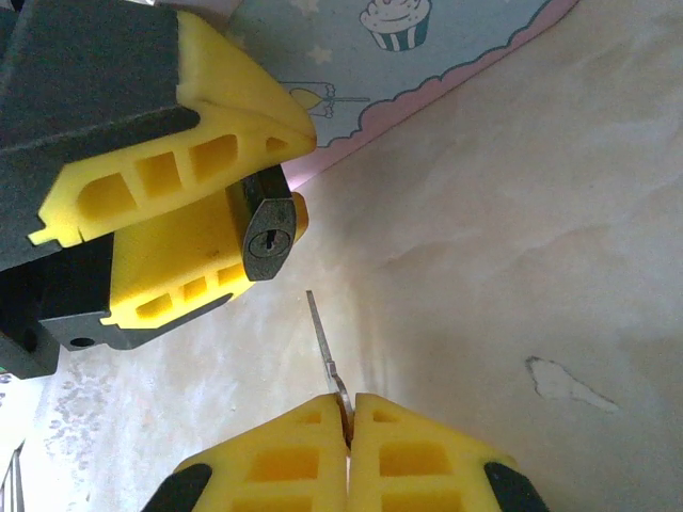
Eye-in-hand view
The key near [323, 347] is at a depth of 12.9 cm.
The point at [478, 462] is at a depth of 6.4 cm.
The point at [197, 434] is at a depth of 18.2 cm.
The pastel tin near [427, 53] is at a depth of 11.2 cm.
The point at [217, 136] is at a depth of 8.4 cm.
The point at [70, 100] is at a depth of 7.1 cm.
